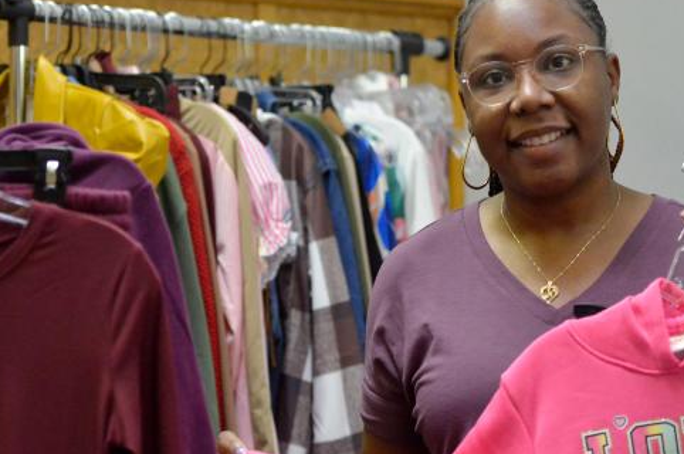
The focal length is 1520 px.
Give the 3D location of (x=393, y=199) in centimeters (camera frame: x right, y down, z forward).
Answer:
(10, -5, 287)

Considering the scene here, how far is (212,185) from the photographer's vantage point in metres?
2.44

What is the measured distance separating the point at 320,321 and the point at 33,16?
2.28 ft

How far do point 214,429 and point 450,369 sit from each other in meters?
0.85

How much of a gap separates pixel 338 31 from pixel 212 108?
21.6 inches

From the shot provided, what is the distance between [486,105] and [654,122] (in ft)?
4.06

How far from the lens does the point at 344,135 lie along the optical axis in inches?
110

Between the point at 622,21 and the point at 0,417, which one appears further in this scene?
the point at 622,21

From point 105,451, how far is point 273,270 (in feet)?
3.69

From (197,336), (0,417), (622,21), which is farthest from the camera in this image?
(622,21)

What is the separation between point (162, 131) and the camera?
224 centimetres

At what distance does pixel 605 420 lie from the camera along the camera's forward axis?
4.73 feet

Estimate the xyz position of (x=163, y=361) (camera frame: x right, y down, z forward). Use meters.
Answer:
(-0.17, 0.13, 1.44)

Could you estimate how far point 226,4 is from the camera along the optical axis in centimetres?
317

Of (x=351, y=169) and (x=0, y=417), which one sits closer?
(x=0, y=417)

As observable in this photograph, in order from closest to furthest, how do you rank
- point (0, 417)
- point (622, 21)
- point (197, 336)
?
point (0, 417)
point (197, 336)
point (622, 21)

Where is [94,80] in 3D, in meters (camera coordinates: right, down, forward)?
(-0.40, -0.24, 2.46)

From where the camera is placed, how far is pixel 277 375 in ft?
8.54

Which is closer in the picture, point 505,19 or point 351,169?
point 505,19

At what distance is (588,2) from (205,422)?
1.94 feet

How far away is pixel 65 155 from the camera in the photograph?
149cm

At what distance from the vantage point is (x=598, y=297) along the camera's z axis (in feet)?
5.02

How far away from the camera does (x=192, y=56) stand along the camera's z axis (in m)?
3.17
